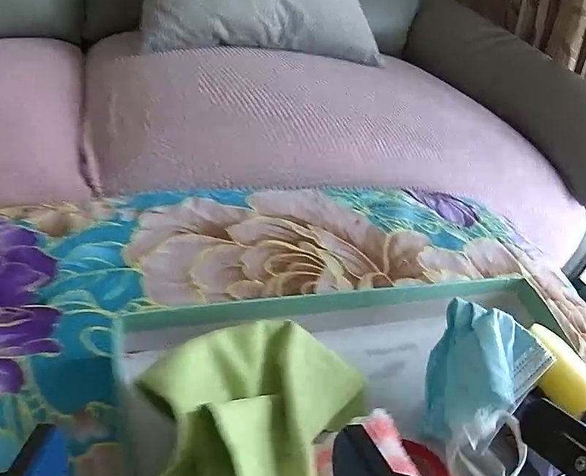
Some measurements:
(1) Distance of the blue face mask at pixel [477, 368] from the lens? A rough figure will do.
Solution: 20cm.
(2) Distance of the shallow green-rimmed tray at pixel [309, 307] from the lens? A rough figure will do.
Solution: 24cm.
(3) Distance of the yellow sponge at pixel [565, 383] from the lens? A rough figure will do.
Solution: 21cm.
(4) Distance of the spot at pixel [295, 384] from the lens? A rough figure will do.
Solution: 18cm.
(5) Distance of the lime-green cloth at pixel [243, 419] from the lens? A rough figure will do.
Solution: 15cm.
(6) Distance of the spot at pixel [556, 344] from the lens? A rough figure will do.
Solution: 23cm.
